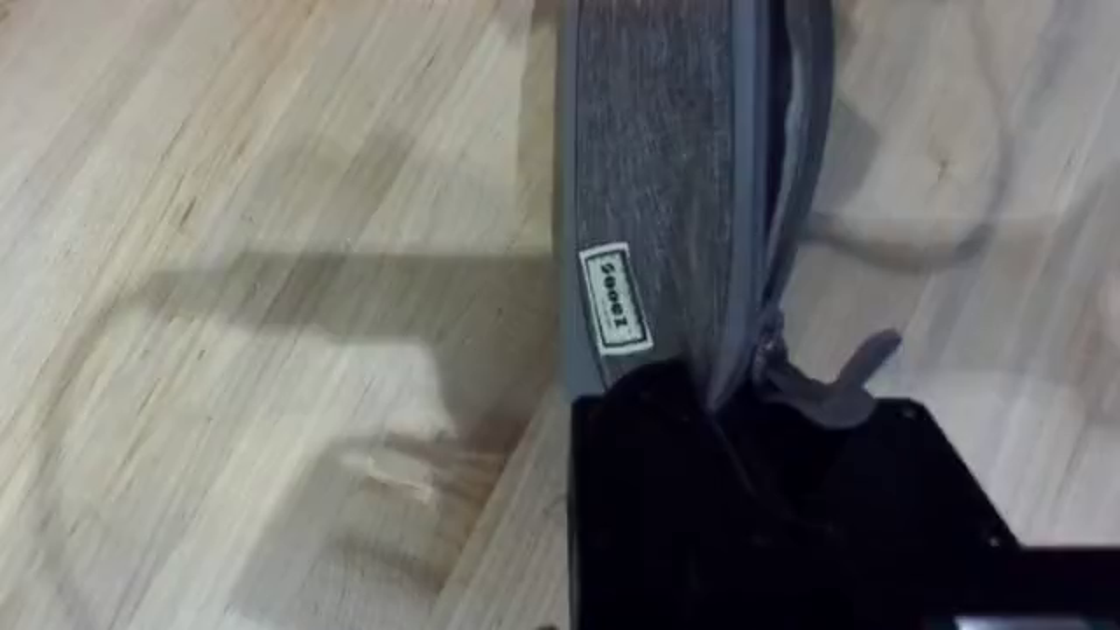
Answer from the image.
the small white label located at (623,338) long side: 3.4cm
